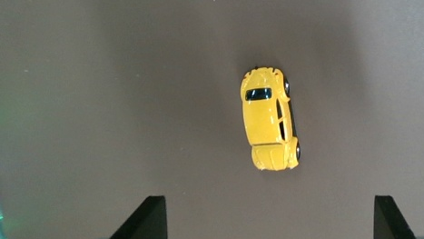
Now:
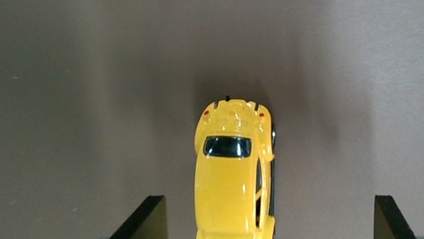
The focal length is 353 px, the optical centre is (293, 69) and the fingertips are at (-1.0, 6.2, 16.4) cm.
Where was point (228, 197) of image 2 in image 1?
[263, 122]
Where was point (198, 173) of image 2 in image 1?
[244, 111]
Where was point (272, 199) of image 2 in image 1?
[294, 125]
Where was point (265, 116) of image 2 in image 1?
[279, 74]
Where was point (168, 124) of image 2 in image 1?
[219, 83]
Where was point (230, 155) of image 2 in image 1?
[260, 99]
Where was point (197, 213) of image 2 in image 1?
[248, 135]
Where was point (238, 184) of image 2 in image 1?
[267, 115]
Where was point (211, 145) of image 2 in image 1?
[249, 95]
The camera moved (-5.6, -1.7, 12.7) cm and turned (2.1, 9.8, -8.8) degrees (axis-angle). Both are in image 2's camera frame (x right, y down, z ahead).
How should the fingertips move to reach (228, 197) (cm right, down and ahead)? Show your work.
In image 1: (263, 122)
Lens distortion: small
Without the rotation = (263, 122) rotated by (-2.1, -9.8, 8.8) degrees = (191, 127)
Disparity in y = 127 - 197 = -70 px
Pixels from centre = 127 - 69 = 58 px
Depth = (focal length × move down - pixels from centre × move ahead) / disparity = (353 × (-1.7) - 58 × 12.7) / (-70) = (-600.1 - 736.6) / (-70) = -1336.7 / (-70) = 19.1 cm
Right of the camera = (x - centre x) × depth / focal length = (228 - 293) × 19.1 / 353 = -3.5 cm
Down from the camera = (y - centre y) × depth / focal length = (197 - 69) × 19.1 / 353 = 6.9 cm
From the fingertips = (right, down, depth) - fingertips = (-3.5, 6.9, 19.1) - (-1.0, 6.2, 16.4) = (-2.5, 0.7, 2.7) cm
Would closing now pinch that exact spot? no
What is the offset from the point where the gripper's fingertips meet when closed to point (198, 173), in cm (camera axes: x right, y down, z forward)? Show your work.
In image 1: (244, 111)
Lens distortion: small
Without the rotation = (244, 111) rotated by (-2.1, -9.8, 8.8) degrees = (173, 113)
Disparity in y = 113 - 173 = -60 px
Pixels from centre = 113 - 69 = 44 px
Depth = (focal length × move down - pixels from centre × move ahead) / disparity = (353 × (-1.7) - 44 × 12.7) / (-60) = (-600.1 - 558.8) / (-60) = -1158.9 / (-60) = 19.3 cm
Right of the camera = (x - centre x) × depth / focal length = (198 - 293) × 19.3 / 353 = -5.2 cm
Down from the camera = (y - centre y) × depth / focal length = (173 - 69) × 19.3 / 353 = 5.7 cm
From the fingertips = (right, down, depth) - fingertips = (-5.2, 5.7, 19.3) - (-1.0, 6.2, 16.4) = (-4.2, -0.5, 2.9) cm
Would closing now pinch that exact spot? no
